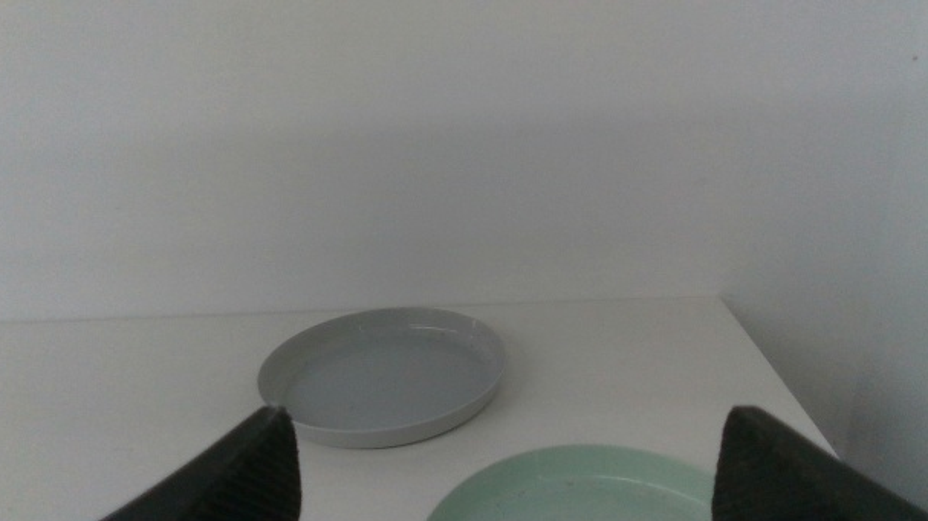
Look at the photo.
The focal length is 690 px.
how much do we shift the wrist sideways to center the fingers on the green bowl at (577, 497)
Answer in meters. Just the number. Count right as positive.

0.055

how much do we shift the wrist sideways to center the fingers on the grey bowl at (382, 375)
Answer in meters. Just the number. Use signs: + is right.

-0.075

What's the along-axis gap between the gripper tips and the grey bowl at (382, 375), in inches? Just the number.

15.0

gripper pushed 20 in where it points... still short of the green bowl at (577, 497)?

Nope.

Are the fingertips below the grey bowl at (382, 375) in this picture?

Yep.

